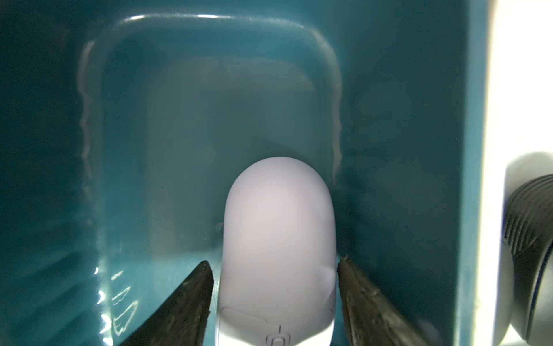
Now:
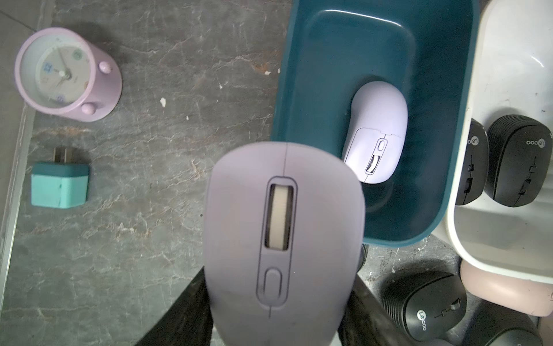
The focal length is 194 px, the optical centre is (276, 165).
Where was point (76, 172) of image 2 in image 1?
out of view
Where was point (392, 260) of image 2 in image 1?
out of view
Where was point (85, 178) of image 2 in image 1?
out of view
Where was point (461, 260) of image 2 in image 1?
out of view
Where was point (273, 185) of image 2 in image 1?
moved
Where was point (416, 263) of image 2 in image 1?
out of view
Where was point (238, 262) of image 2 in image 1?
out of view
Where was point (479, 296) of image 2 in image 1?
out of view
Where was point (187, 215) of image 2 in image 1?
out of view
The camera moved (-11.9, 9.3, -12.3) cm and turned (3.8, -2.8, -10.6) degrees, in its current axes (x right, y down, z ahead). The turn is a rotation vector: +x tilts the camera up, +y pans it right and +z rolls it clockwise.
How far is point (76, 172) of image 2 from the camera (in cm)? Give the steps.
Match in image 1: out of view, so can't triangulate
Estimated depth: about 21.7 cm
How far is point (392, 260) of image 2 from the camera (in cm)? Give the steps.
Match in image 1: out of view, so can't triangulate
Estimated depth: about 23.8 cm
